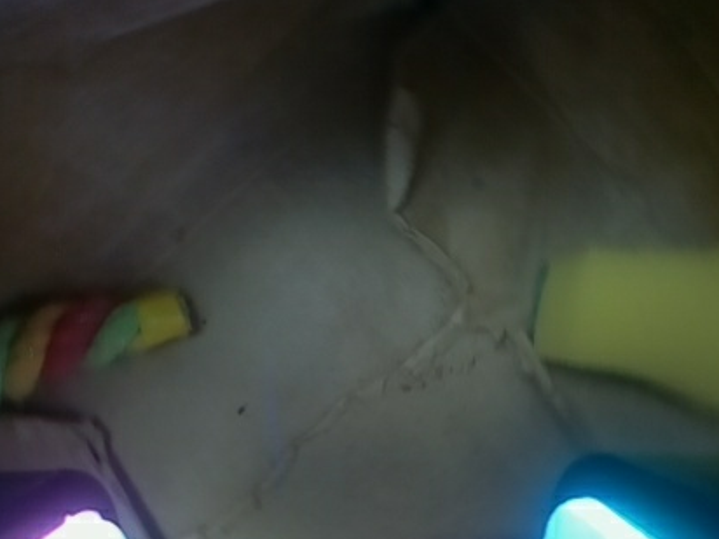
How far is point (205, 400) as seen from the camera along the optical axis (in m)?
0.156

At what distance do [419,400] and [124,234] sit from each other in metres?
0.092

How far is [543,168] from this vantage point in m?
0.158

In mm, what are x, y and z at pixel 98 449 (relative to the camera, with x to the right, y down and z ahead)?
(-71, 49, 149)

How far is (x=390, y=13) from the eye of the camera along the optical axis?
15.8cm

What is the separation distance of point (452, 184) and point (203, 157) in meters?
0.067

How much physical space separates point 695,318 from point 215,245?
129 millimetres

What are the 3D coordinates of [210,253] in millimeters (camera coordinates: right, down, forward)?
(-41, -5, 158)

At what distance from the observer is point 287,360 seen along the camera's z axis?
159mm

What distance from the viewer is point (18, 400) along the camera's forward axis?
13.5 centimetres

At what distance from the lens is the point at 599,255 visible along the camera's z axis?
0.157 meters

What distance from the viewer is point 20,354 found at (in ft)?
0.431

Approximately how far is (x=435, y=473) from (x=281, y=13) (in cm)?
12.7

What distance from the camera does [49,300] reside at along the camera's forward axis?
0.143 m

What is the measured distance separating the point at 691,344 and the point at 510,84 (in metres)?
0.083

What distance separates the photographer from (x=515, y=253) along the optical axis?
0.524 feet

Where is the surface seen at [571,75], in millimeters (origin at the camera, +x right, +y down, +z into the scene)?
(56, -51, 155)
